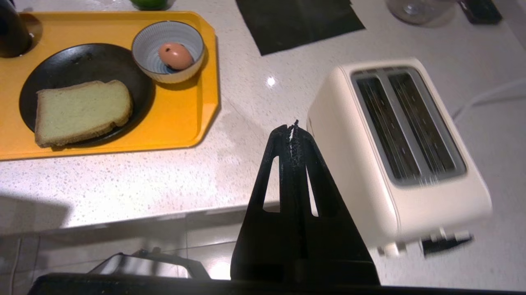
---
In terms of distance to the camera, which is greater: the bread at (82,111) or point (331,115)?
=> bread at (82,111)
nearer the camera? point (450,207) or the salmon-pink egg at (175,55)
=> point (450,207)
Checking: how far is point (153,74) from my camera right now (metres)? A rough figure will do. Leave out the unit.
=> 0.42
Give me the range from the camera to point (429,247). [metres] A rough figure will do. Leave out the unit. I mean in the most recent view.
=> 0.26
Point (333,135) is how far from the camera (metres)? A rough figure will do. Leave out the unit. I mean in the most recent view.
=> 0.35
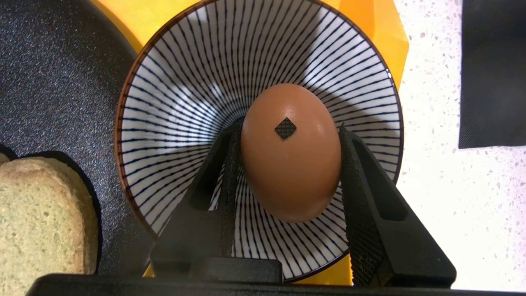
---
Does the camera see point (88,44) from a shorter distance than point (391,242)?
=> No.
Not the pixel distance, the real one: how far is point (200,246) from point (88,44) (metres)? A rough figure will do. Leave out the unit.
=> 0.10
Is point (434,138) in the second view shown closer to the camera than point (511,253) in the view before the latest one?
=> Yes.
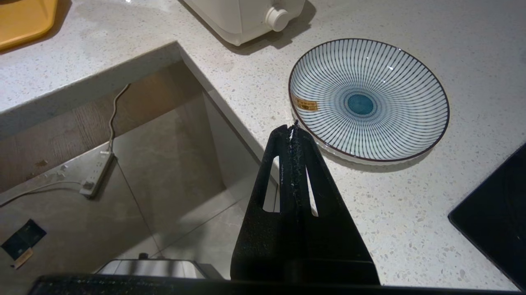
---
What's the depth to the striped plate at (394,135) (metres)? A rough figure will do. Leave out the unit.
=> 0.30
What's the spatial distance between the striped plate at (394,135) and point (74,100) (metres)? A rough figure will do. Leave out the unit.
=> 0.42
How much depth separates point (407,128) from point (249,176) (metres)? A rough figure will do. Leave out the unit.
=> 0.32
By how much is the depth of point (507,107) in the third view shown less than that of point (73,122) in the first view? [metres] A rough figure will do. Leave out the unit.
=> 0.07
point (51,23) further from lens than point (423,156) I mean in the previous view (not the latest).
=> No.
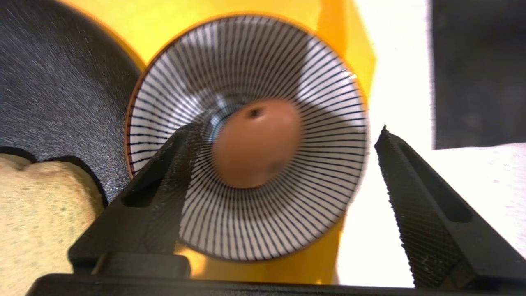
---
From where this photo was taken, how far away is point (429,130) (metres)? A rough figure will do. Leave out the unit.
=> 0.20
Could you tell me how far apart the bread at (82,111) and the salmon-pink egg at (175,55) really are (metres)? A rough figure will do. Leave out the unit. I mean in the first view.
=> 0.17
